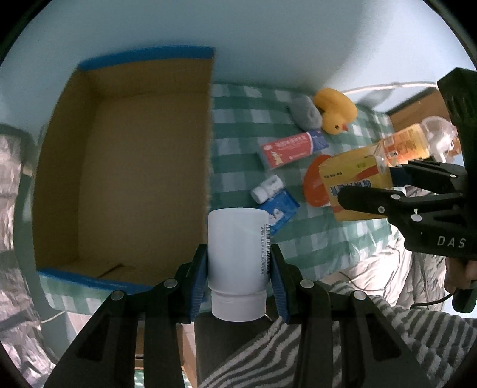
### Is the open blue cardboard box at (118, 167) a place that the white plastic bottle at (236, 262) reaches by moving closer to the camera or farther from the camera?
farther

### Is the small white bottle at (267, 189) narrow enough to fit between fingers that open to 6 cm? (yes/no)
yes

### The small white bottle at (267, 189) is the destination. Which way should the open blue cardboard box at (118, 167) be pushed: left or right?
right

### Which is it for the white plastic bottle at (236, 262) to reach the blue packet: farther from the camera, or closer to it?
farther

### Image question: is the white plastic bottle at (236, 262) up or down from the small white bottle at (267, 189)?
down

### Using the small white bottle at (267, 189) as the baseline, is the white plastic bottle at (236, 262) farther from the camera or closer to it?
closer

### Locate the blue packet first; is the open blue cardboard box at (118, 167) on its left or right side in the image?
left

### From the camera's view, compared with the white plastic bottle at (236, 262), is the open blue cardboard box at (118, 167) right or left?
left

